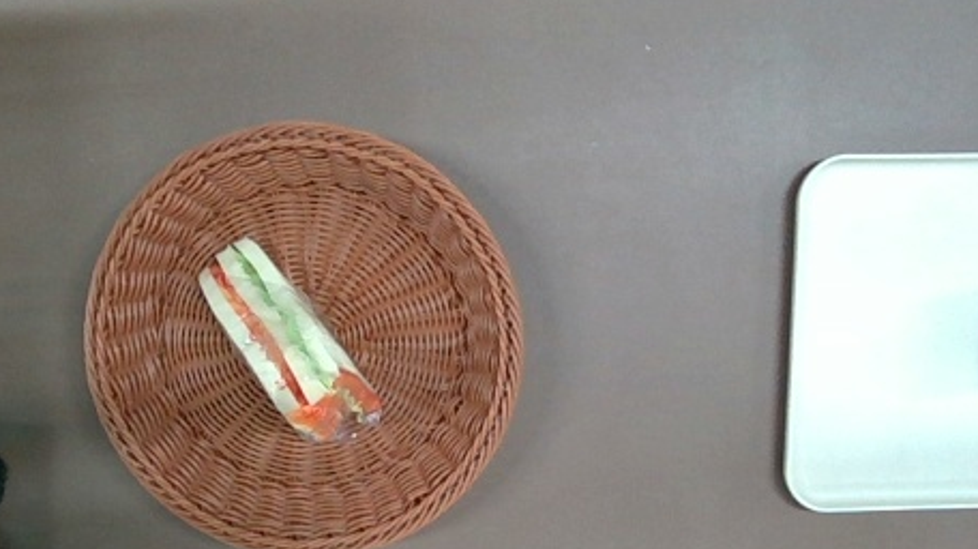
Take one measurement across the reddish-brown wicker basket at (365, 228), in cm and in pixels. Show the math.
True size ≈ 29.0 cm
Edges: (86, 339), (522, 339)
Size in the image = 522 - 86 = 436 px
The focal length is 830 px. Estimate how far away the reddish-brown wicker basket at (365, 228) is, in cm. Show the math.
Distance from the camera = focal length * true size / size in the image = 830 * 29.0 / 436 = 55.2 cm
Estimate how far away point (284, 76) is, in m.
0.593
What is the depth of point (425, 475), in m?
0.592
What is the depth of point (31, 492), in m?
0.622
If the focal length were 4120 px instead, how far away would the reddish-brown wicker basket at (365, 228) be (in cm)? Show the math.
Distance from the camera = focal length * true size / size in the image = 4120 * 29.0 / 436 = 274.0 cm
